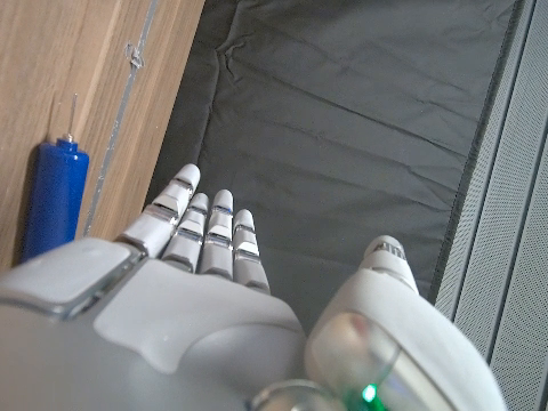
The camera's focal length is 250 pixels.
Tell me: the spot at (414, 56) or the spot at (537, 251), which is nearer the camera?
The spot at (414, 56) is closest.
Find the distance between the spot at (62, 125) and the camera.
205 mm or so.
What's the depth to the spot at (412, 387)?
Roughly 48 mm.
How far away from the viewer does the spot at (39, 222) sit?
Maybe 186 mm.
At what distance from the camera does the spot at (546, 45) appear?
Roughly 1344 mm.
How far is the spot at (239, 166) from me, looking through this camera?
Maybe 623 mm.
